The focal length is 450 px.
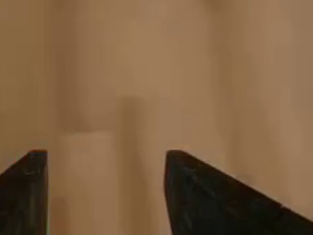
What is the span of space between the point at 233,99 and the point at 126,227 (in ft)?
0.446

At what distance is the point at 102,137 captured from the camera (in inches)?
14.46

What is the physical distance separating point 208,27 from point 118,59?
81 mm

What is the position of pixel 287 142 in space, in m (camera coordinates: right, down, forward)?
(0.102, 0.019, 0.382)

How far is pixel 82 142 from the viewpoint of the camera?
0.365 m

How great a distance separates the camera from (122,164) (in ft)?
1.200

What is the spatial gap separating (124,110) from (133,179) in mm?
57

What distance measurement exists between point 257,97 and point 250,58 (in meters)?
0.033

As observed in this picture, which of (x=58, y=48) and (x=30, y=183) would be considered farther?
(x=58, y=48)

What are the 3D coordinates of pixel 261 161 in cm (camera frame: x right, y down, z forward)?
(8.1, 3.5, 37.8)

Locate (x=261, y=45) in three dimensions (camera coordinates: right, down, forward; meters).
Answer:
(0.086, -0.060, 0.393)

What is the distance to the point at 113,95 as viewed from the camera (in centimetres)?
37.4

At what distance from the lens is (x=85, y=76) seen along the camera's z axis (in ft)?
1.226

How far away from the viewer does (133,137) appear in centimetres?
37.0

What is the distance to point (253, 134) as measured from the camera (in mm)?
381

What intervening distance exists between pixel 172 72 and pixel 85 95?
0.247ft

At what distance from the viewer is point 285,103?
0.387m

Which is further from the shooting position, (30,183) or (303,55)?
(303,55)

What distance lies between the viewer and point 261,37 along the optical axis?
0.394 meters

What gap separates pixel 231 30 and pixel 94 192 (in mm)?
179
